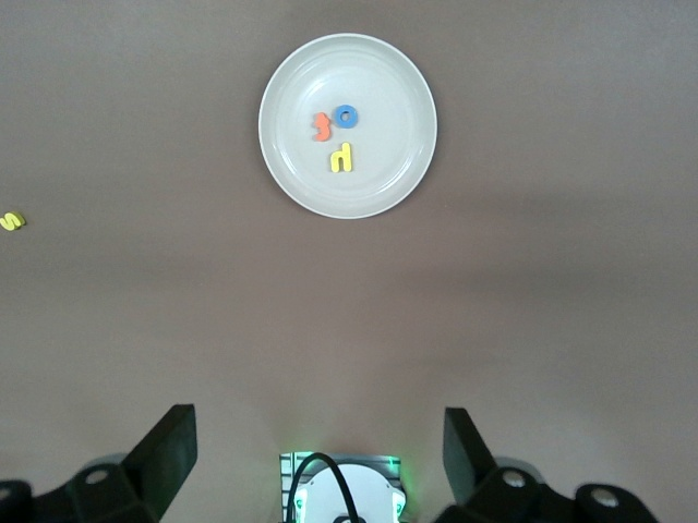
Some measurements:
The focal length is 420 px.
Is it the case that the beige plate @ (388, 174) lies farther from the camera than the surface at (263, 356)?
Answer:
No
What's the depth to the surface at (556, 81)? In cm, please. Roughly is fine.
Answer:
46 cm
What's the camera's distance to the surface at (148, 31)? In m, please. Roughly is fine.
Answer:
0.45 m
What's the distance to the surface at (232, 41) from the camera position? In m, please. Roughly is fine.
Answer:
0.46 m
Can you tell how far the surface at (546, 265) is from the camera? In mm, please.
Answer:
546 mm
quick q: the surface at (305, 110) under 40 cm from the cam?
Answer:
No
